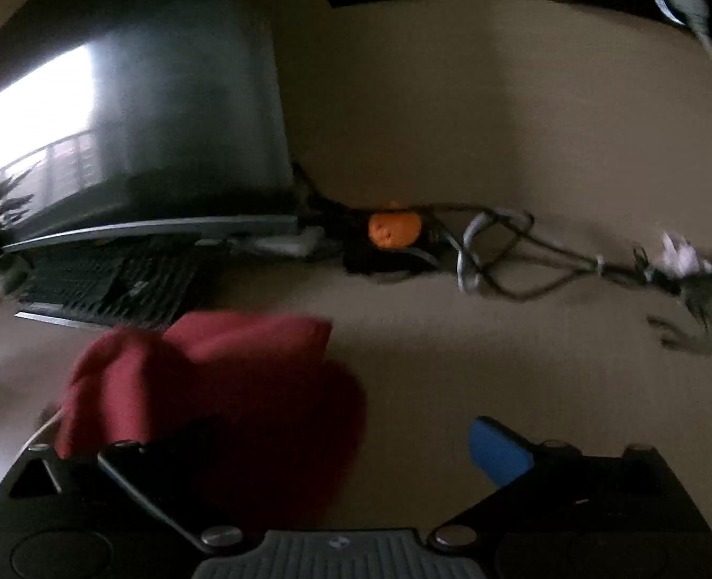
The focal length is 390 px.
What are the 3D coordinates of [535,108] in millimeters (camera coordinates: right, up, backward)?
(164, 169, -309)

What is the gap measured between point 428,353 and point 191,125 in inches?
11.91

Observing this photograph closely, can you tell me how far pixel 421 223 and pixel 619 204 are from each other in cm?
20.9

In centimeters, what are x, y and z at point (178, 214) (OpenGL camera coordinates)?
(-18.0, 8.1, -37.4)

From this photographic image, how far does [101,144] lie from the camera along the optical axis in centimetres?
35.4

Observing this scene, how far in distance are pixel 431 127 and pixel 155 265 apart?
33.0 cm

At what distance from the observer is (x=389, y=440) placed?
0.282 m

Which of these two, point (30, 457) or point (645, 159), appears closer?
point (30, 457)

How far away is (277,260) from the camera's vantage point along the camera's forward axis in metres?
0.454

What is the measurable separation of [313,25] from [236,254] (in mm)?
271

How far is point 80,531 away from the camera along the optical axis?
45mm

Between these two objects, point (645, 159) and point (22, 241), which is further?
point (22, 241)

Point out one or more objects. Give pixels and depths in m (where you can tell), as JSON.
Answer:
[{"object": "monitor", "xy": [133, 126], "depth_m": 0.336}, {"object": "black keyboard", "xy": [117, 286], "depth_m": 0.405}, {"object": "red garment", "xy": [228, 392]}]

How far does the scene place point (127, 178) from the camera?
36.8 cm

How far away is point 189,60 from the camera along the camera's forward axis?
29.3cm

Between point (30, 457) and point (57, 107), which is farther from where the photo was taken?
point (57, 107)

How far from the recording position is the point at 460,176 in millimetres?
371

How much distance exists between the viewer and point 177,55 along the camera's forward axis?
291mm
